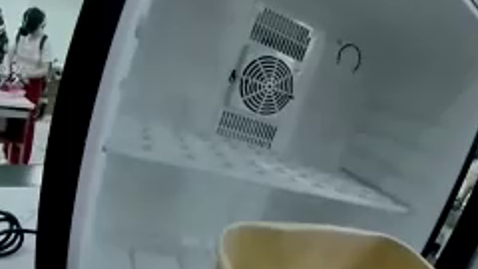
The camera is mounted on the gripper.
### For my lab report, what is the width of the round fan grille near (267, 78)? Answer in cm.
Approx. 7.4 cm

